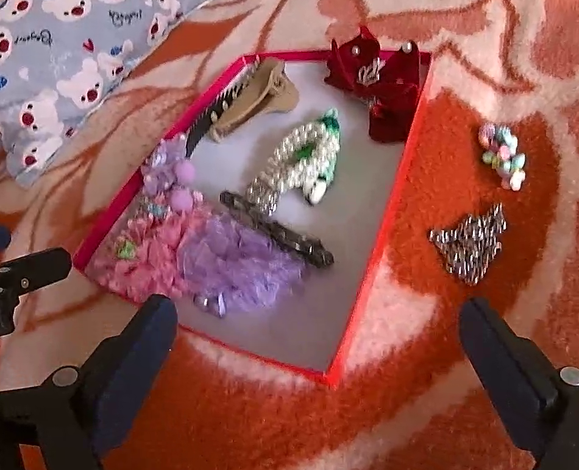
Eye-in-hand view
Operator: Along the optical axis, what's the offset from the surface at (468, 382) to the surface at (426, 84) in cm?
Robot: 11.1 centimeters
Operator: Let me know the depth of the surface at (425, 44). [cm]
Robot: 33.7 centimeters
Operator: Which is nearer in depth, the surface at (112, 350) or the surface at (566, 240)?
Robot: the surface at (112, 350)
